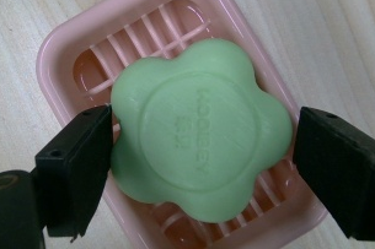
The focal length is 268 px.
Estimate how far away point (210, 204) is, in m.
0.086
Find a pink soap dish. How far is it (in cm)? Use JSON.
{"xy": [65, 47], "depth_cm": 10.5}
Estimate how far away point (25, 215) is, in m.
0.051
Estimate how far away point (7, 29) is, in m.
0.139
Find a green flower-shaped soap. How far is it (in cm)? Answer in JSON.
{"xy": [201, 133], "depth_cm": 8.5}
